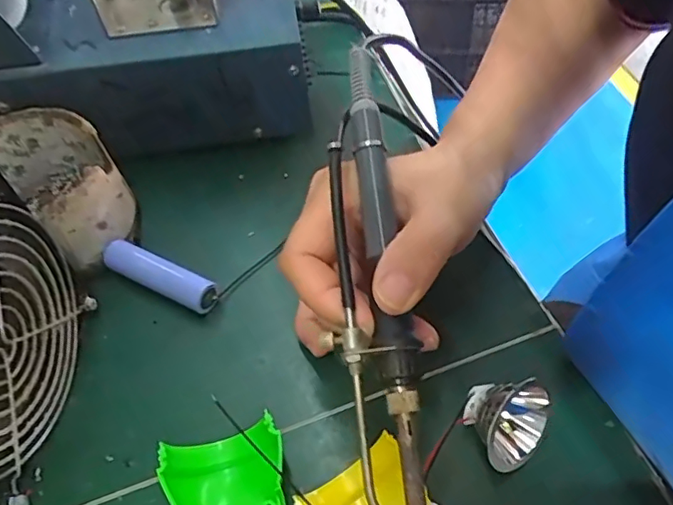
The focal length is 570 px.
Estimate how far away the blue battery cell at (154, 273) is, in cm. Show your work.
Endpoints: (105, 248), (216, 303)
Real size ≈ 6.8 cm
Apparent size = √((216 - 105)² + (303 - 248)²) = 124 px
Depth = focal length · real size / apparent size = 570 · 6.8 / 124 = 31.3 cm
